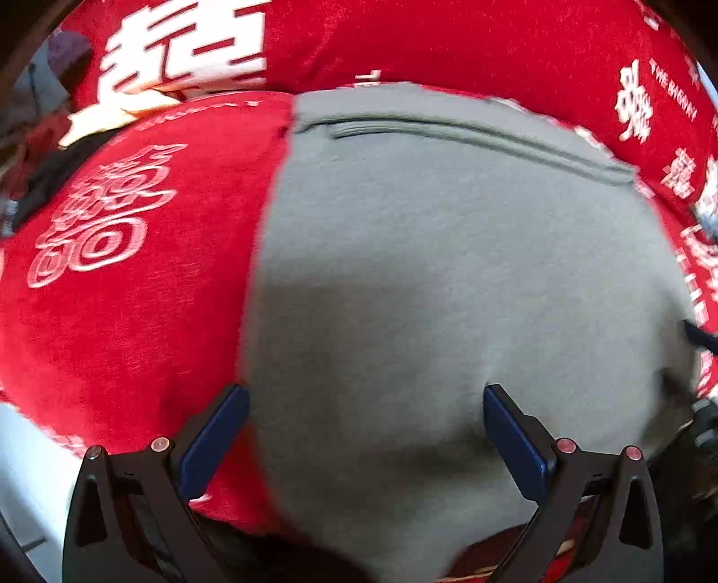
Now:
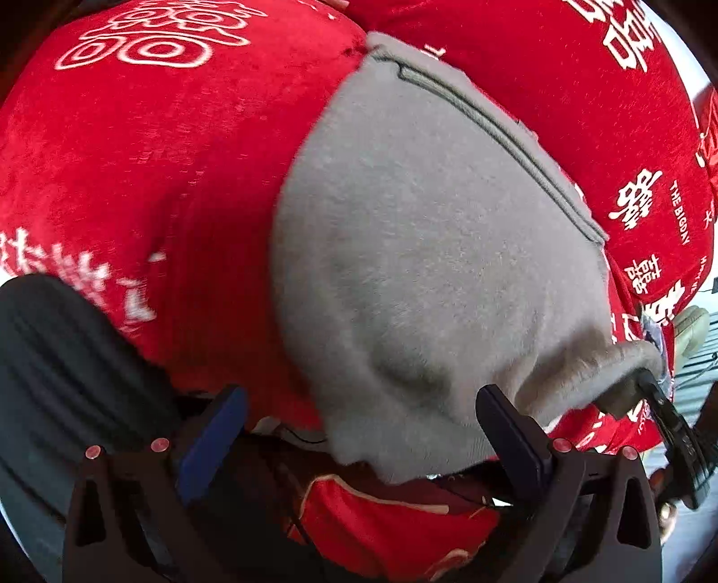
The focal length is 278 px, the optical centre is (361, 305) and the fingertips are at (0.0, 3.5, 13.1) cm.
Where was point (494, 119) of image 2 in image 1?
[454, 120]
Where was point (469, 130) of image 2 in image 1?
[431, 151]
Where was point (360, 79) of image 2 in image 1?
[289, 169]
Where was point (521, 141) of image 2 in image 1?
[496, 128]
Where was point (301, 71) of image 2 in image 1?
[236, 194]
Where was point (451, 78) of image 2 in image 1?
[388, 105]
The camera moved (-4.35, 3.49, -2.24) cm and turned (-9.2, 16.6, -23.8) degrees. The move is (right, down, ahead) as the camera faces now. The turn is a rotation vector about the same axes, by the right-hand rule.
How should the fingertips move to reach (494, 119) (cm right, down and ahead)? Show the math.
Same point in image 1: (454, 120)
Lens distortion: too large to triangulate
Depth by eye ≈ 19.6 cm
Right of the camera ≈ 12.6 cm
Down from the camera ≈ -17.5 cm
Offset = (right, down, depth) − fingertips = (12.6, -17.5, 19.6) − (0.0, 3.5, 13.1) = (12.6, -21.0, 6.5) cm
Between the fingers? no
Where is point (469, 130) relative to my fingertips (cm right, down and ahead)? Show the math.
Same point in image 1: (431, 151)
Lens distortion: too large to triangulate
Depth by eye ≈ 19.0 cm
Right of the camera ≈ 9.3 cm
Down from the camera ≈ -15.0 cm
Offset = (right, down, depth) − fingertips = (9.3, -15.0, 19.0) − (0.0, 3.5, 13.1) = (9.3, -18.5, 5.9) cm
Between the fingers? no
